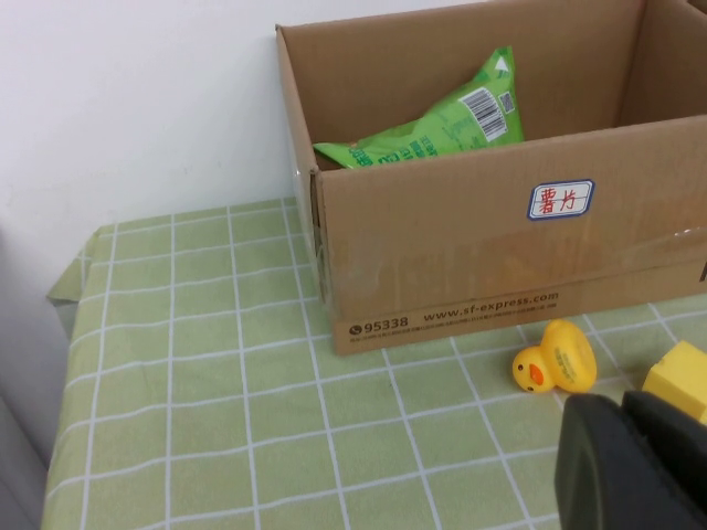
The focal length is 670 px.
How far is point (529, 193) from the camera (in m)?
0.392
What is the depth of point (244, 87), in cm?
55.7
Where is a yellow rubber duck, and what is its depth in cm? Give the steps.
Pixel: (563, 361)
Opposite edges: (517, 354), (595, 356)
Apparent size = sqrt((595 - 517)**2 + (356 - 354)**2) = 78 px
Real size ~ 4.8 cm
Depth = focal length * real size / apparent size = 670 * 4.8 / 78 = 41.2 cm
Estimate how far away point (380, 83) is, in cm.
54.0
